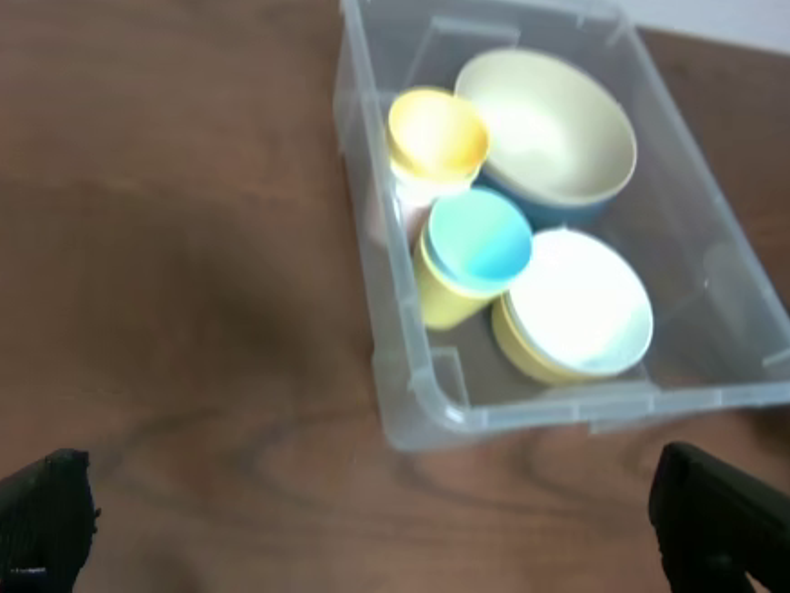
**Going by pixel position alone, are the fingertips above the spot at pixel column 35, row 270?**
No.

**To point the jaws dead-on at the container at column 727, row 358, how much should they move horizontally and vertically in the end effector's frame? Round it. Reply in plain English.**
You'd move 27 cm right and 17 cm down.

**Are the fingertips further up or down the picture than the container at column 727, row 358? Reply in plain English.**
In the picture, the fingertips appear further down.

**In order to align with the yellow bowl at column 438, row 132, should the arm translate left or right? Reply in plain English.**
For the yellow bowl at column 438, row 132, it's right.

